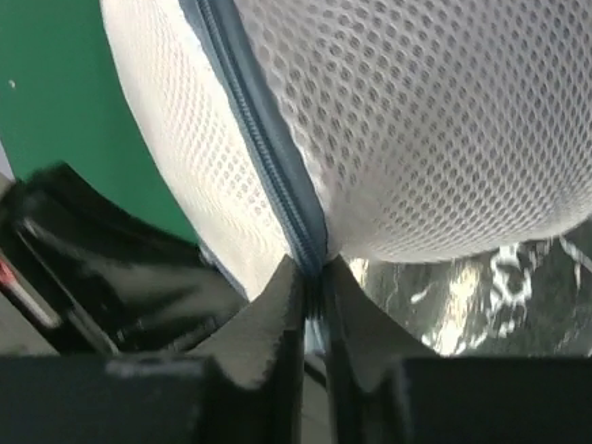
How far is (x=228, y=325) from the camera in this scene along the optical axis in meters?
0.094

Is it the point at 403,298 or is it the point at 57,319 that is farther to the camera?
the point at 403,298

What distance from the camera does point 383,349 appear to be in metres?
0.081

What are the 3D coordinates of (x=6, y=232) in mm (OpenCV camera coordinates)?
(-121, 4, 226)

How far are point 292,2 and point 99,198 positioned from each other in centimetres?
18.4

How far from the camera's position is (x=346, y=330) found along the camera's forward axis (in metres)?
0.090

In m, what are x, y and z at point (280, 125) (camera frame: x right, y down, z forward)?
(-0.003, -0.021, 0.116)

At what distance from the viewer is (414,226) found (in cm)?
14.2

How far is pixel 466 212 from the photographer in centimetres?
14.5

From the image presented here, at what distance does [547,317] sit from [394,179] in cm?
20.0

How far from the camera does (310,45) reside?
0.116m

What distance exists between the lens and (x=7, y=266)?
227 millimetres

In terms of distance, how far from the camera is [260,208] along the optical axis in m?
0.138

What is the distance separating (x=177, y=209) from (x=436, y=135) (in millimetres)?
390

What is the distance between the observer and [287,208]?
124 mm

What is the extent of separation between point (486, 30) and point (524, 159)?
37mm

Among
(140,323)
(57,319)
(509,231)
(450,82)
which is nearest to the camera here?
(450,82)

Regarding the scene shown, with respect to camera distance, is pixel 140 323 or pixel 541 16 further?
pixel 140 323

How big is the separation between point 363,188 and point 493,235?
0.180 ft

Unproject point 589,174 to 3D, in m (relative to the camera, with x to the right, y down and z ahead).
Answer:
(0.089, -0.014, 0.156)

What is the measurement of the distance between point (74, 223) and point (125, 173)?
10.43 inches

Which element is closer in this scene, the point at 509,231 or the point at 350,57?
the point at 350,57

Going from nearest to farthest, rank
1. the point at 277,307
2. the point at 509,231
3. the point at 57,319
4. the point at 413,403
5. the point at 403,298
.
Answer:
1. the point at 413,403
2. the point at 277,307
3. the point at 509,231
4. the point at 57,319
5. the point at 403,298
